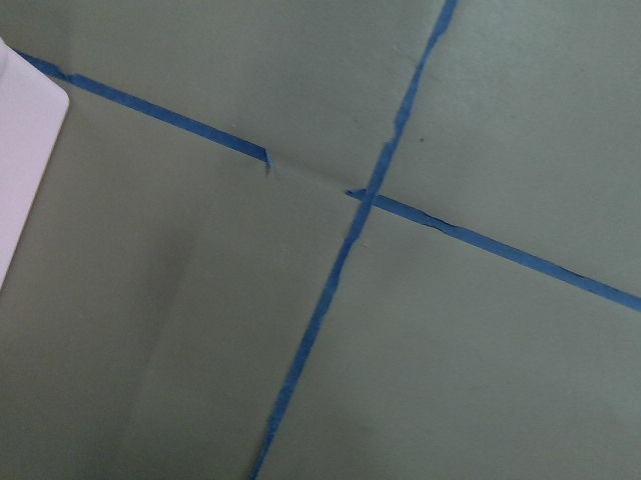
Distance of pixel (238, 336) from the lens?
About 0.370 m.

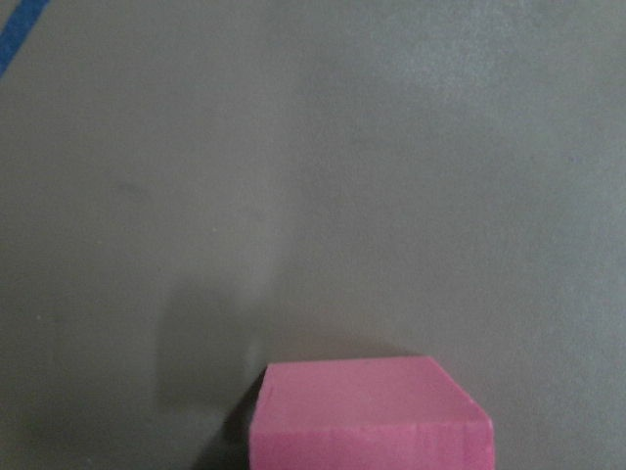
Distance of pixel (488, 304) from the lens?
About 0.180 m.

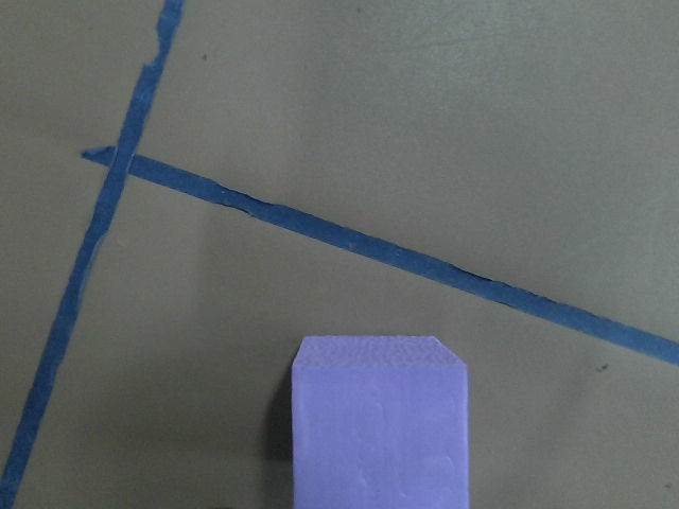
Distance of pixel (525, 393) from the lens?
About 0.228 m.

